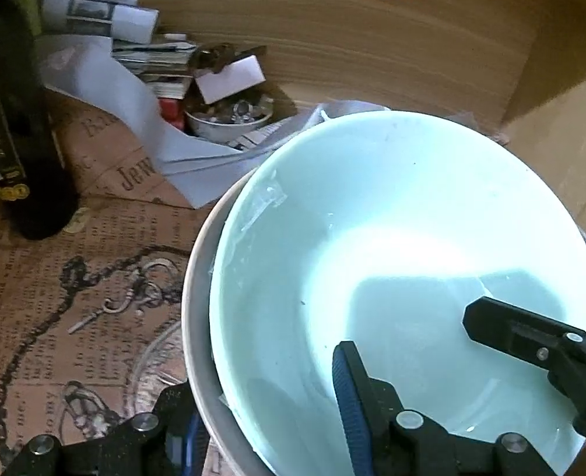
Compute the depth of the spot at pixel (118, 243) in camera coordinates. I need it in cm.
The camera is 26.7 cm from the spot at pixel (118, 243).
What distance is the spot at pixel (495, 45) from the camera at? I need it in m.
0.432 m, roughly.
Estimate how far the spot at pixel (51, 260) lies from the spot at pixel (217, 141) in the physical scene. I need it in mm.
I get 216 mm.
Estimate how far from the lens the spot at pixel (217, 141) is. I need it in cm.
The spot at pixel (217, 141) sits about 37.8 cm away.
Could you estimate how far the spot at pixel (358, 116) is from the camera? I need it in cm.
12.6 cm from the camera.
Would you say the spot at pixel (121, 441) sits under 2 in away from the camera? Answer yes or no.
no
